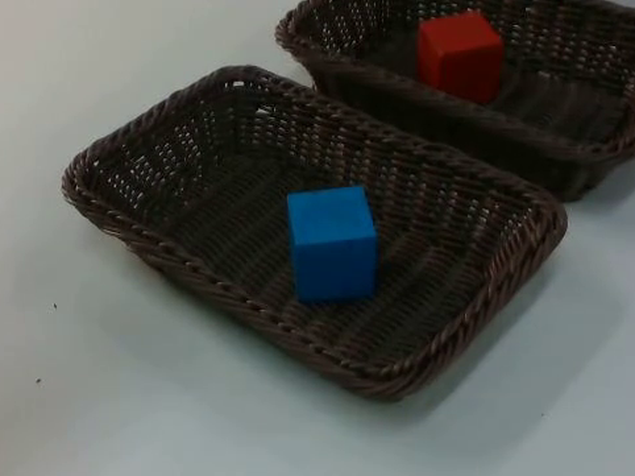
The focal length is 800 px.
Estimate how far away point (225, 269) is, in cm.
53.9
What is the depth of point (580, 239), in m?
0.554
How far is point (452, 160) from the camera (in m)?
0.521
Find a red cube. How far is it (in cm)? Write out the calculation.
Pixel: (459, 54)
Opposite edges: (416, 57), (502, 57)
Apparent size = 502 - 416 = 86 px
True size ≈ 6.5 cm
Distance from the camera = focal length * true size / apparent size = 800 * 6.5 / 86 = 60.5 cm
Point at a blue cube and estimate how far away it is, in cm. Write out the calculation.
Pixel: (332, 243)
Opposite edges: (329, 189), (337, 301)
Apparent size = sqrt((337 - 329)^2 + (301 - 189)^2) = 112 px
True size ≈ 7.1 cm
Distance from the camera = focal length * true size / apparent size = 800 * 7.1 / 112 = 50.7 cm
